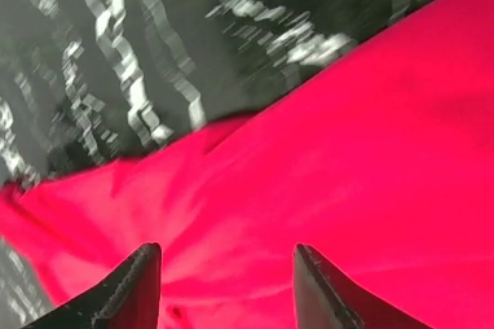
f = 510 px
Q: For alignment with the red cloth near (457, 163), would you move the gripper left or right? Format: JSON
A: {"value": "right"}
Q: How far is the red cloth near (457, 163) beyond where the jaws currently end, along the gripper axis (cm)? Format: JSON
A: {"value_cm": 5}
